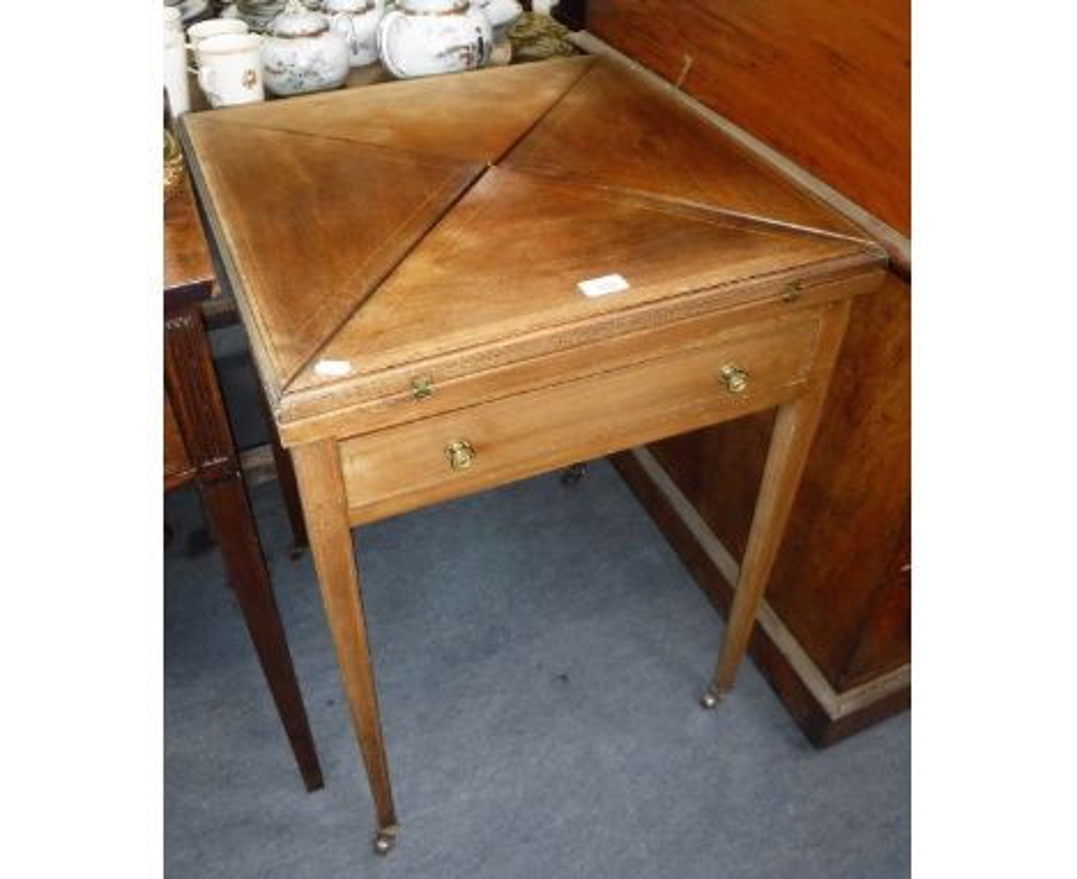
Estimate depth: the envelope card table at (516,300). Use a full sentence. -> The camera is separated from the envelope card table at (516,300) by 113.9 cm.
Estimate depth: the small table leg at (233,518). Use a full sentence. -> The camera is separated from the small table leg at (233,518) by 124.8 cm.
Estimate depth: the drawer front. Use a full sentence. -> The camera is separated from the drawer front by 120.8 cm.
